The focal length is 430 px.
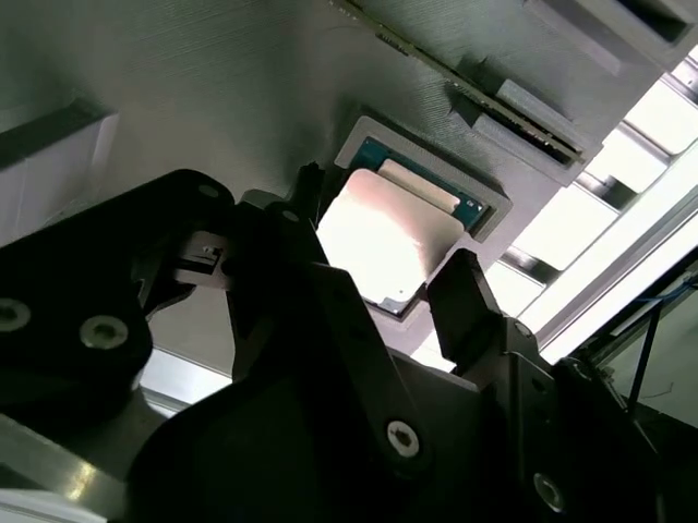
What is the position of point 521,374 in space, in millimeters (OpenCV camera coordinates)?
(38, 25, 93)

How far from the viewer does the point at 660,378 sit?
1135 millimetres

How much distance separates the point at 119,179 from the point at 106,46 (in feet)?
0.14

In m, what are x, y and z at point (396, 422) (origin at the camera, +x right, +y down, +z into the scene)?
(0.007, 0.025, 0.066)

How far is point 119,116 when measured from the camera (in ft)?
0.45

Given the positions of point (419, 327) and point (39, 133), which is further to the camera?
point (419, 327)

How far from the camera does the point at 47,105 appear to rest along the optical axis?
136 mm

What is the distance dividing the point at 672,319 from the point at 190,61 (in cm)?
123.1

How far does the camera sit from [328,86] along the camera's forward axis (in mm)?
131

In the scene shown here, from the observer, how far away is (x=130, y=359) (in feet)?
0.20

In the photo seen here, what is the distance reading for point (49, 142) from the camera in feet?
0.37

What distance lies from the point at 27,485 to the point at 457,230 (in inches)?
4.90

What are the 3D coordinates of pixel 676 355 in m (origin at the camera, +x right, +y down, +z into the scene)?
(0.838, 0.247, 1.087)

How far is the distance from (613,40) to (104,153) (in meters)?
0.16

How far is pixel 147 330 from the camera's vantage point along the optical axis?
0.219 ft

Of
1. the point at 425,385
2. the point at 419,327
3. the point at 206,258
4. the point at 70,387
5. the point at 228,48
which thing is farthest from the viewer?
the point at 419,327

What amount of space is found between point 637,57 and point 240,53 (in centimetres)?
11.4

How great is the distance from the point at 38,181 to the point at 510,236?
15.0cm

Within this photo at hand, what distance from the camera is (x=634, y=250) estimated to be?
168mm

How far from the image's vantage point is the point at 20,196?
0.360ft

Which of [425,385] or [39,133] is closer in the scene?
[425,385]

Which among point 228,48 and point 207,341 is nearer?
point 228,48

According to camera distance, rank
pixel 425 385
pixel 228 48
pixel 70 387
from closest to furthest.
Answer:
pixel 70 387
pixel 425 385
pixel 228 48
